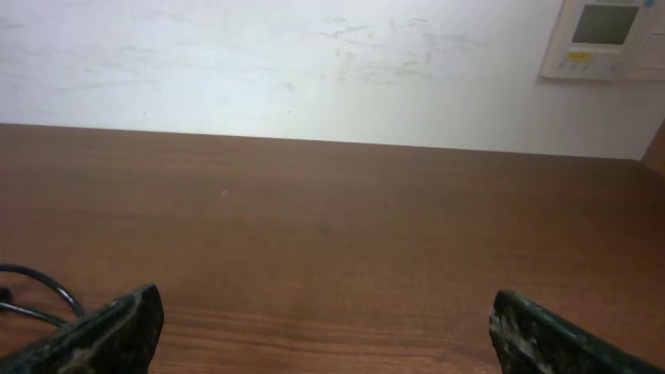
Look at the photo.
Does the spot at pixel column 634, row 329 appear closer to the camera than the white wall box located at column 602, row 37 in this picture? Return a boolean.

True

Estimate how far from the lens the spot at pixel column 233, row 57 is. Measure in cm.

55.7 cm

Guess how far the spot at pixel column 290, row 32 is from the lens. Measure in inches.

21.1 in

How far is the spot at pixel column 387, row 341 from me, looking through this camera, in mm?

274 mm

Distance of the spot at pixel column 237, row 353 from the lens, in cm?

25.8 cm

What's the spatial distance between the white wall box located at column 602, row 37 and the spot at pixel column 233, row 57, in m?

0.580 m

